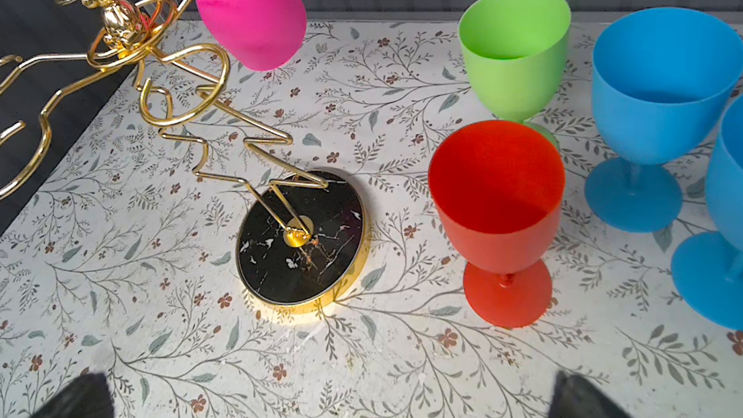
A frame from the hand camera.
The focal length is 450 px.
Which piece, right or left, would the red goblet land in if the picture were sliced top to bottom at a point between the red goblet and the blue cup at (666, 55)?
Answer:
left
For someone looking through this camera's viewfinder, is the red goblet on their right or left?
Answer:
right
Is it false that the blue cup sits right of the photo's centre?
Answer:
no
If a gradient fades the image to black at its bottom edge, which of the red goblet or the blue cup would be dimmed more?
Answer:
the red goblet
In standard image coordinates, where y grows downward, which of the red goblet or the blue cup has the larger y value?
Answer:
the red goblet
